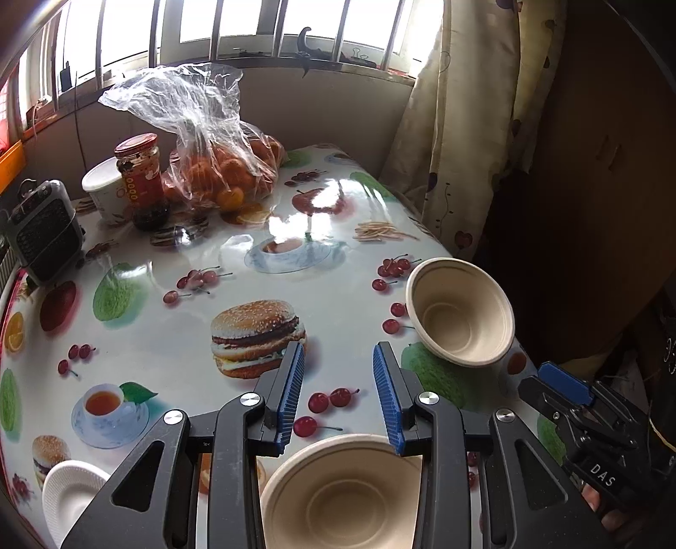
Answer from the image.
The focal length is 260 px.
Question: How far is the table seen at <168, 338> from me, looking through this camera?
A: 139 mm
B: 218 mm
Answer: B

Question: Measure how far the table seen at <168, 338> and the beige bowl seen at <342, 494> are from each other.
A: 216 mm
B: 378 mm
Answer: A

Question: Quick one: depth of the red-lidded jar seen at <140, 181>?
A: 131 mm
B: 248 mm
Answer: B

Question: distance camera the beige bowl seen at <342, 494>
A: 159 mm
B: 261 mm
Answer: A

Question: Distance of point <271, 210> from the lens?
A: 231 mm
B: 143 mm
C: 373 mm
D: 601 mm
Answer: C

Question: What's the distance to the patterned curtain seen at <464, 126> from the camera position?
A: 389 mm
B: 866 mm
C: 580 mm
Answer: A

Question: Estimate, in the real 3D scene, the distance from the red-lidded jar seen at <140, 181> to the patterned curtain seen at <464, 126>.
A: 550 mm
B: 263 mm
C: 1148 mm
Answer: A

